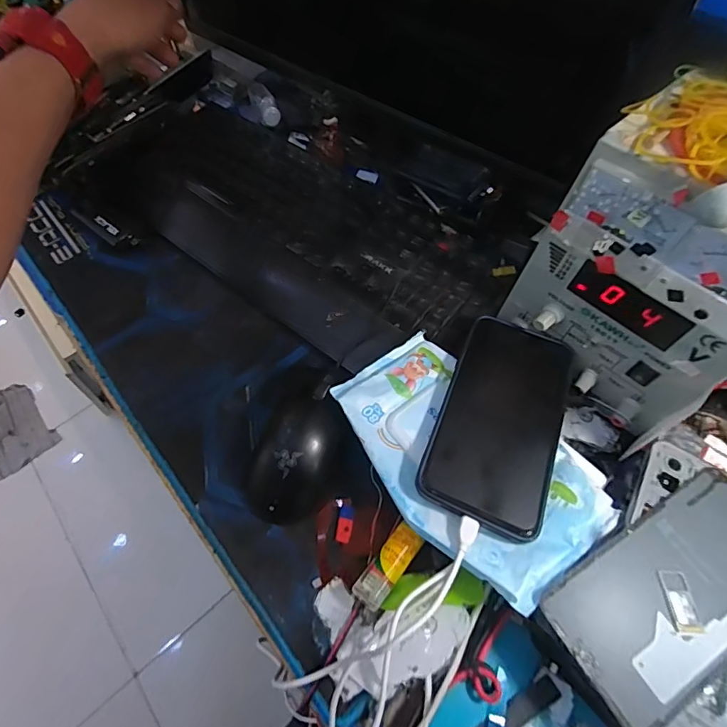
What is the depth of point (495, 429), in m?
0.334
